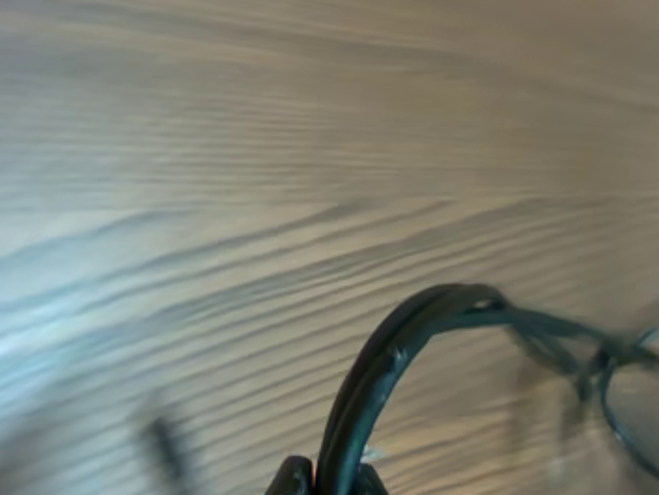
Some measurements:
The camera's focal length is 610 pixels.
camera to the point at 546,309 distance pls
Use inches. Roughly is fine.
16 inches
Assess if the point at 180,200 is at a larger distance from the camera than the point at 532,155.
no
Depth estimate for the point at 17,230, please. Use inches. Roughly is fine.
9 inches
